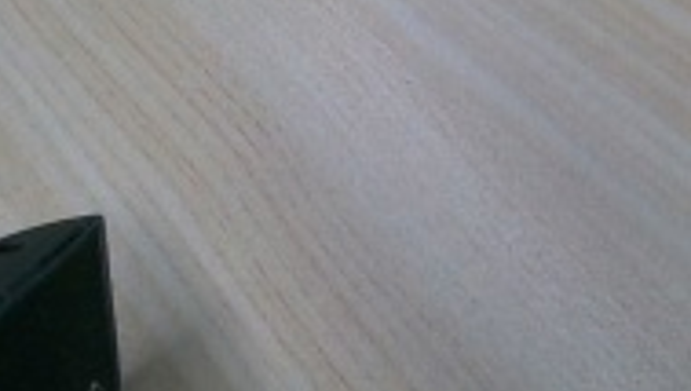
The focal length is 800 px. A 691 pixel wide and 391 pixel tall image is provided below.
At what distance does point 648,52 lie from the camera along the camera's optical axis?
0.379 ft

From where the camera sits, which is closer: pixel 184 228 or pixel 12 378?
pixel 12 378

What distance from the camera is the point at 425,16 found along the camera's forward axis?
12.2cm

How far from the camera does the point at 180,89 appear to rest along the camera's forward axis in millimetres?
119

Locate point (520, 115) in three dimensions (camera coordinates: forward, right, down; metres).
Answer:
(0.113, 0.025, -0.012)

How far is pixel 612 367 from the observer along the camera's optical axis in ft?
0.313

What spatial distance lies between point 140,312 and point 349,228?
0.094 feet

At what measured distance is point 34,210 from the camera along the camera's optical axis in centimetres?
11.2

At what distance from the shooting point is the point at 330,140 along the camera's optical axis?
113 mm

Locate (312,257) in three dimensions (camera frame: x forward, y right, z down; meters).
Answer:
(0.106, -0.004, 0.008)

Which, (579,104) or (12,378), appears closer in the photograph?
(12,378)

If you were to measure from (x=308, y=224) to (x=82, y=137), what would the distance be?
0.036m

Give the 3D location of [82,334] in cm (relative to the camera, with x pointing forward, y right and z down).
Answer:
(7.6, -2.4, 1.3)

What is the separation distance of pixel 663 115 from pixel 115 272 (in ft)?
0.258

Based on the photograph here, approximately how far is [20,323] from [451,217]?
5.7 centimetres

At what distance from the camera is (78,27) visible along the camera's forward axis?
12.6cm

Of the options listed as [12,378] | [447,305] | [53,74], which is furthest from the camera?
[53,74]

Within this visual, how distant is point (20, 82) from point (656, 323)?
97 mm

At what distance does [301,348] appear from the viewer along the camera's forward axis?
0.329 ft

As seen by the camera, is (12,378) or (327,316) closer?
(12,378)

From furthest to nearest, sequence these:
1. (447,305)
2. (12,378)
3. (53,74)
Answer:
(53,74) → (447,305) → (12,378)

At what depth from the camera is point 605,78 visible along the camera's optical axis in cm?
11.4
